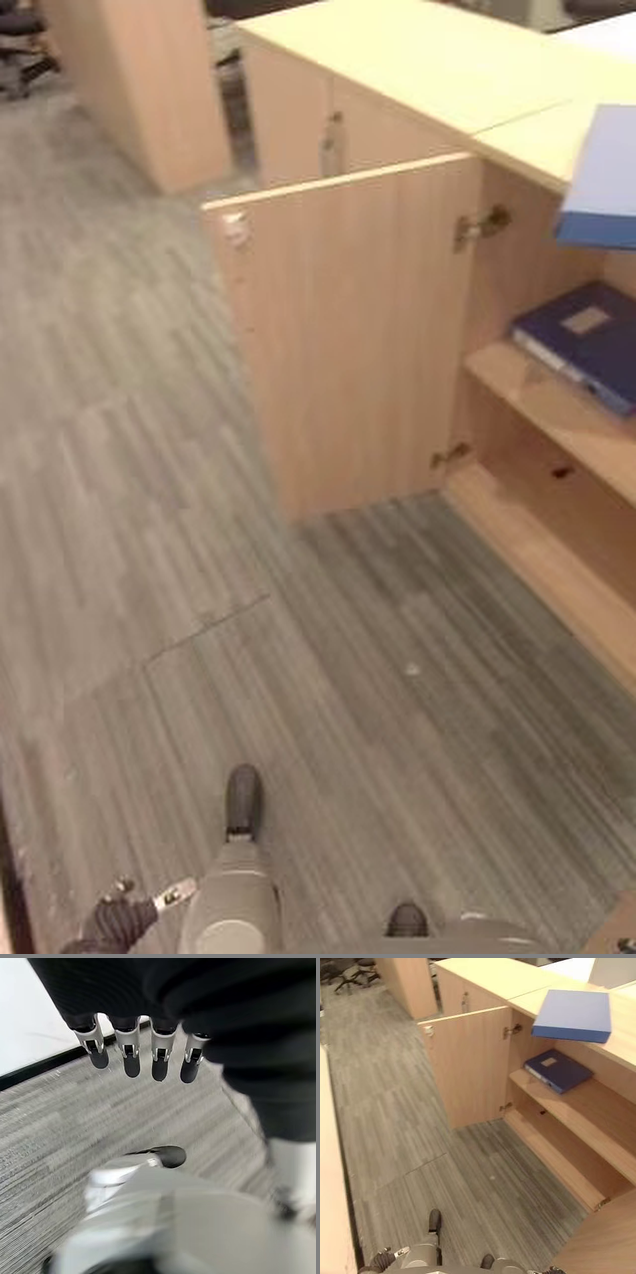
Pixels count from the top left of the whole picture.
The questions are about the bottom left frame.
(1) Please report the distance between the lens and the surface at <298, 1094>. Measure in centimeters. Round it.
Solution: 7 cm
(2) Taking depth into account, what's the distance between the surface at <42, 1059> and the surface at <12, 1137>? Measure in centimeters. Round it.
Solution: 24 cm
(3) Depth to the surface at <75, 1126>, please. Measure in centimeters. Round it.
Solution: 59 cm
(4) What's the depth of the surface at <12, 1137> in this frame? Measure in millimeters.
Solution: 526 mm
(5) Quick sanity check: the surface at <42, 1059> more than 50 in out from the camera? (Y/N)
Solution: N
